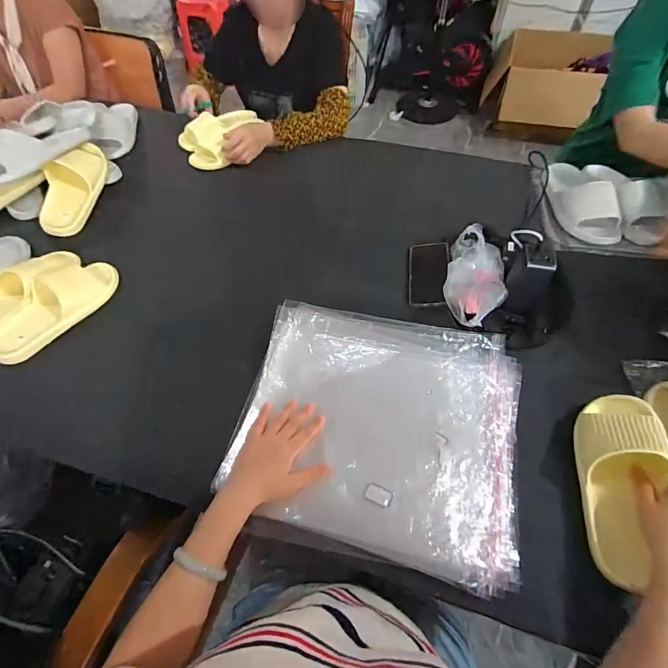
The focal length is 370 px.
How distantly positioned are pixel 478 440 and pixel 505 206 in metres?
0.605

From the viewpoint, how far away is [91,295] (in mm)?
709

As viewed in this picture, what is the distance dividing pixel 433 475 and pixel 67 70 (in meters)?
1.718

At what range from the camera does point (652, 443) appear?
473 millimetres

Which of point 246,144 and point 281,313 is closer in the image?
point 281,313

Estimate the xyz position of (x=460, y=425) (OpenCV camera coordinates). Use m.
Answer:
(0.188, 0.136, 0.548)

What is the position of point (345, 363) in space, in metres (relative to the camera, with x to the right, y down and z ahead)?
(0.018, 0.049, 0.605)

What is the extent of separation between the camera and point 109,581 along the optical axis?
59.8cm

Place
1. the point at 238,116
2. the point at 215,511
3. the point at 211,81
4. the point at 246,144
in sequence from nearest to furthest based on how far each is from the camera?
the point at 215,511, the point at 246,144, the point at 238,116, the point at 211,81

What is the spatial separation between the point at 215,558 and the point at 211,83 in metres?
1.372

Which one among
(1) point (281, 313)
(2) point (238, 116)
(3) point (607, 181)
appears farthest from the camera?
(2) point (238, 116)

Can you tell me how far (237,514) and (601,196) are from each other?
94.8cm

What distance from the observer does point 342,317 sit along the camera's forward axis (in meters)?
0.639

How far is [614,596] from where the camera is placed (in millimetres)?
437

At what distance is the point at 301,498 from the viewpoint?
0.507 metres

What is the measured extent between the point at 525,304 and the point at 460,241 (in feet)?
0.563

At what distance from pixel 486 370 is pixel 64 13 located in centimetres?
172.1

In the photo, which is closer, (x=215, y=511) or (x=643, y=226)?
(x=215, y=511)

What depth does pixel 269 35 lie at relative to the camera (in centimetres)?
103.7

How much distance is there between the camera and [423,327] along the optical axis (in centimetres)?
63.7

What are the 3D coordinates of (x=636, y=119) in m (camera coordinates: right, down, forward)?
(0.647, -0.459, 0.789)

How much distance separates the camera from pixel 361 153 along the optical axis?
38.47 inches

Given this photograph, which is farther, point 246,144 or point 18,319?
point 246,144
